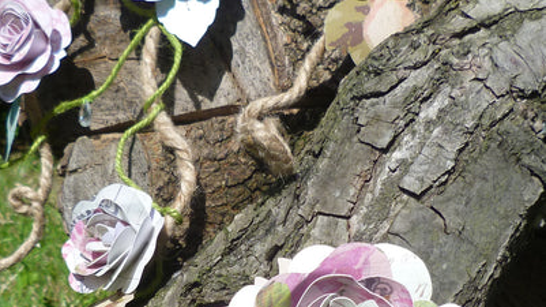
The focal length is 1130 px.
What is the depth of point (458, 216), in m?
0.43
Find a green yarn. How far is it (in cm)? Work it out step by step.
Pixel: (151, 113)
Edges: (154, 206), (165, 29)
Size in the image = √((165 − 154)² + (206 − 29)²) = 177 px
Physical size ≈ 7.3 cm
Depth = focal length × physical size ÷ size in the image = 1130 × 7.3 ÷ 177 = 46.6 cm
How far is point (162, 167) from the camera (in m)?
0.50
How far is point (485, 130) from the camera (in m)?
0.43
